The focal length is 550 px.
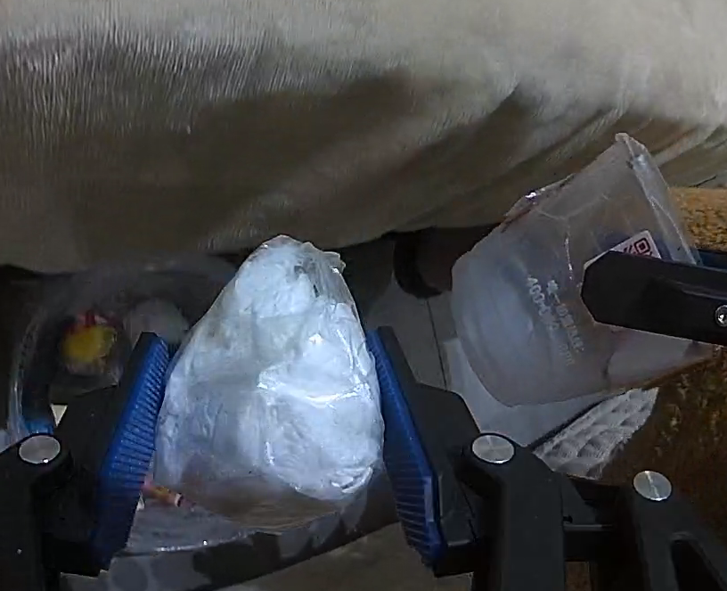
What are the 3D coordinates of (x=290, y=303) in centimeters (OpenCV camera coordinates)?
(-1.4, 0.2, 10.4)

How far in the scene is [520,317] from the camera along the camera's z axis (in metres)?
0.160

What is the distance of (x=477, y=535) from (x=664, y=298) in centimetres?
8.3

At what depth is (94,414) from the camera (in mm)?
86

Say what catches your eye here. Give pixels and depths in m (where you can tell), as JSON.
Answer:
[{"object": "crumpled white plastic wad", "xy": [268, 393], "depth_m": 0.092}, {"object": "clear bin", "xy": [41, 384]}]

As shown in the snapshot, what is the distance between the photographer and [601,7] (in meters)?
0.239

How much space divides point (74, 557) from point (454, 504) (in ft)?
0.177

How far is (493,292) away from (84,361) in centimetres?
43.2

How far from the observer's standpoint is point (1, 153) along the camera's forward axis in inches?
4.99

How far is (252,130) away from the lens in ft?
0.550

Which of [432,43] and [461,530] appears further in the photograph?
[432,43]

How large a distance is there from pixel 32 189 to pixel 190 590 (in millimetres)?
488

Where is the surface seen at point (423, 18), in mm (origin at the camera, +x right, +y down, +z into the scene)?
(23, -92, 168)

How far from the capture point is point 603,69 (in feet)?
0.793

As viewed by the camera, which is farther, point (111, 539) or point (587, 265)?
point (587, 265)

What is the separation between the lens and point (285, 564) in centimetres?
55.5

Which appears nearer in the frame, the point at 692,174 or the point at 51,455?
the point at 51,455

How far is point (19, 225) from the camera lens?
167mm
